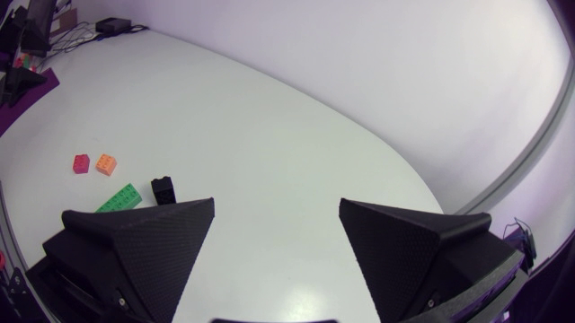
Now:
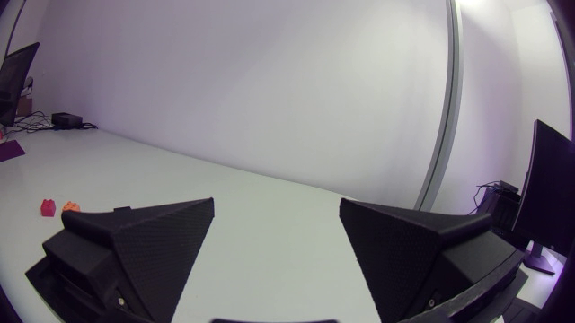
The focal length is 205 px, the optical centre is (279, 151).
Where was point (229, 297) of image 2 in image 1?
[260, 285]
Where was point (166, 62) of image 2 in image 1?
[178, 21]
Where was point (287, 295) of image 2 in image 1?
[318, 279]
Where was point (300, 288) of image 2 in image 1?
[331, 270]
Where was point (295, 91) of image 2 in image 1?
[324, 43]
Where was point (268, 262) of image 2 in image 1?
[299, 240]
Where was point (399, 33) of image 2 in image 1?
out of view
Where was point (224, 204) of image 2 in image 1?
[251, 170]
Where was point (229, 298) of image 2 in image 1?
[260, 286]
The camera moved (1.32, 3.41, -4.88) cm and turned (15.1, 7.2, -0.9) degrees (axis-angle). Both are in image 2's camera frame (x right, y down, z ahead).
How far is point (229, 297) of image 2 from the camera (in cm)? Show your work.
Match in image 1: (260, 285)
Lens distortion: too large to triangulate
Depth: about 22.2 cm
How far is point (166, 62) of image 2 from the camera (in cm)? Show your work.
Match in image 1: (178, 21)
Lens distortion: too large to triangulate
Depth: about 72.3 cm
